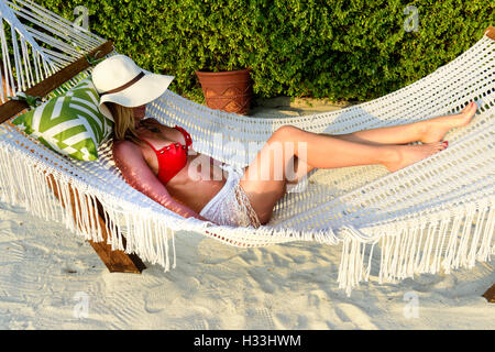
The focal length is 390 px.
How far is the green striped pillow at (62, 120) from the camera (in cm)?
136.9
